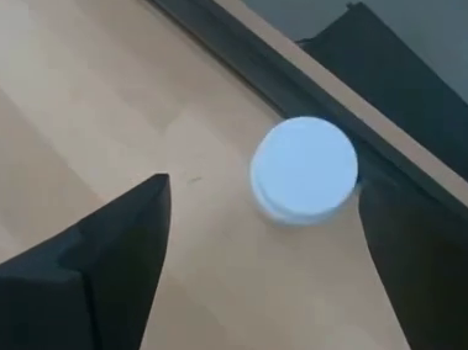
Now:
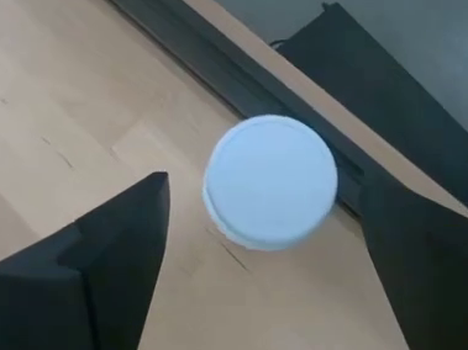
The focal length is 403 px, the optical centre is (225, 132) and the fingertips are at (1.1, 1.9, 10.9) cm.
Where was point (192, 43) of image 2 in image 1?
[231, 44]
